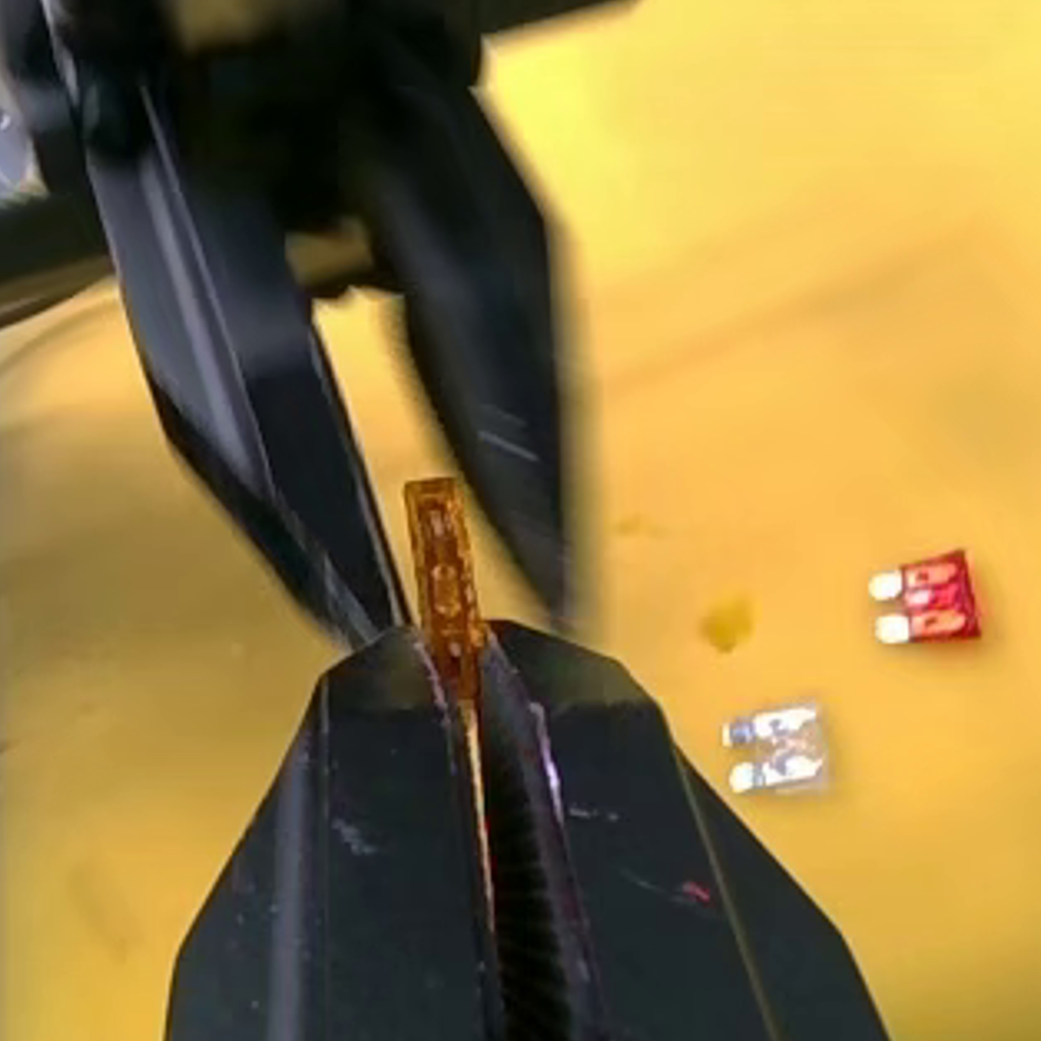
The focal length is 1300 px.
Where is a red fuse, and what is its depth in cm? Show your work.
Position in the image: (926, 601)
Edge pixels: (882, 608), (977, 593)
Size in the image = sqrt((977 - 882)^2 + (608 - 593)^2) = 96 px
Actual size: about 1.8 cm
Depth = focal length * actual size / size in the image = 1300 * 1.8 / 96 = 24.4 cm
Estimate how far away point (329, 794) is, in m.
0.07
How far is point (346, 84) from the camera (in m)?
0.14
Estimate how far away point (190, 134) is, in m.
0.14
